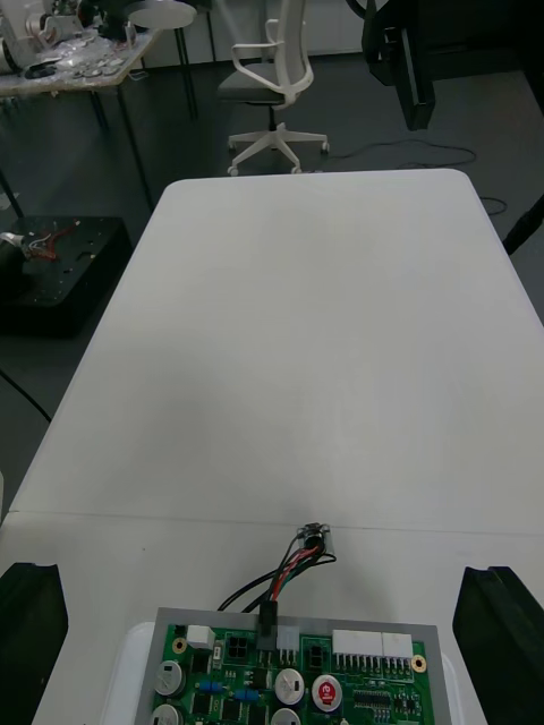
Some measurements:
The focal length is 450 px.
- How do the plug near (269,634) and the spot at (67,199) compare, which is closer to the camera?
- the plug near (269,634)
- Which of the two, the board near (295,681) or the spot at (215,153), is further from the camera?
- the spot at (215,153)
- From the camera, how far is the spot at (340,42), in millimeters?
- It's about 4178 millimetres away.
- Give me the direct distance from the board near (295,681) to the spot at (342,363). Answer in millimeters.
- It's about 445 millimetres.
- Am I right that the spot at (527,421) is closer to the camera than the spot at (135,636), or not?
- No
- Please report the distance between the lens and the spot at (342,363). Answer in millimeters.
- Depth: 659 millimetres.
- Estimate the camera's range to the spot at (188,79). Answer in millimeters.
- That's 3533 millimetres.
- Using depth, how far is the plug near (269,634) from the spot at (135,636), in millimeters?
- Approximately 132 millimetres.
